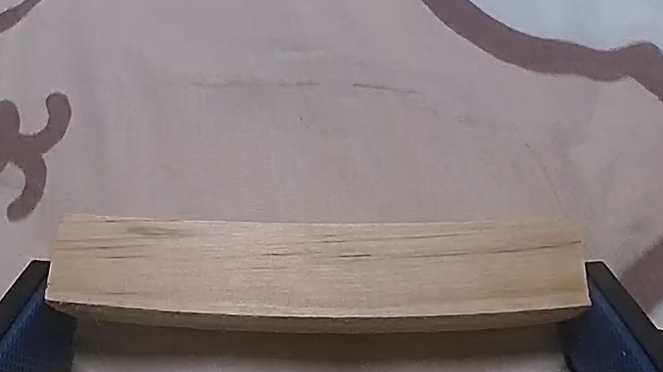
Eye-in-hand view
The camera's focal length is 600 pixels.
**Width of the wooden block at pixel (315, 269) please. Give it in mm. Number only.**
19

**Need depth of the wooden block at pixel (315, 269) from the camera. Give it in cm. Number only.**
10.1

